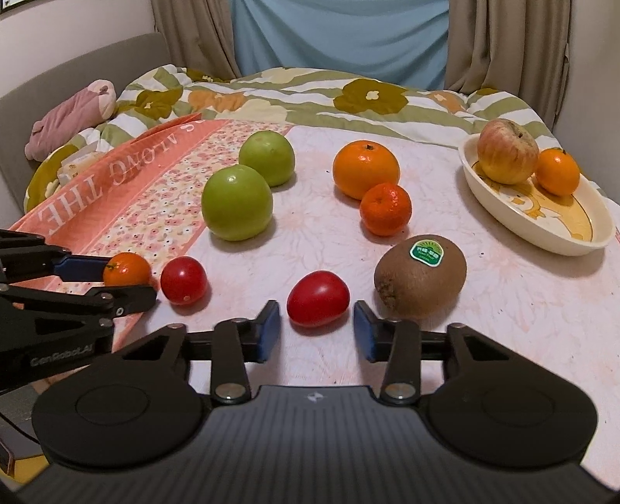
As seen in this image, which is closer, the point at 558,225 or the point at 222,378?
the point at 222,378

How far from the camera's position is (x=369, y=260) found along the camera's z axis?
0.655 ft

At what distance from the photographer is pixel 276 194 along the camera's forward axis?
26.0 centimetres

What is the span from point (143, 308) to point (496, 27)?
4.535 ft

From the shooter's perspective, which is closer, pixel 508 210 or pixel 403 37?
pixel 508 210

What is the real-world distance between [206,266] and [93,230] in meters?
0.148

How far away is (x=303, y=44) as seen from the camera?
1285 millimetres

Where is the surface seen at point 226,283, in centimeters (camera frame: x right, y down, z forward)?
(-5.9, 2.9, 18.8)

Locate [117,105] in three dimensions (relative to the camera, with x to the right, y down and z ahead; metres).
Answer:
(-0.770, -0.530, 0.847)

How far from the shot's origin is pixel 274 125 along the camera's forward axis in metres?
0.383

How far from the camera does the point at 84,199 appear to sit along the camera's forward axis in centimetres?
22.1

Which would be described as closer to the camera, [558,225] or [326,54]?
[558,225]

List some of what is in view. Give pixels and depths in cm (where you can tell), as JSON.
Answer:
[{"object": "kiwi", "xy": [421, 277], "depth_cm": 14.3}, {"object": "small orange", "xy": [558, 171]}, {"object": "table", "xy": [504, 310], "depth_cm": 16.1}, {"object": "oval tomato", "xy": [318, 297], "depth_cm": 15.3}, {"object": "apple", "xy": [508, 157], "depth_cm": 22.3}, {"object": "cream oval dish", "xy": [504, 211], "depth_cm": 19.5}]

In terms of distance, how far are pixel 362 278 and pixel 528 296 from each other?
129 mm

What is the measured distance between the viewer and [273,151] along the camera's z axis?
0.243 meters

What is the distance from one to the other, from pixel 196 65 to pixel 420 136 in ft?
4.318

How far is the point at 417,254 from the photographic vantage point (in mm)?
151

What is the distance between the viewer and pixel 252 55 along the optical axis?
1373 mm
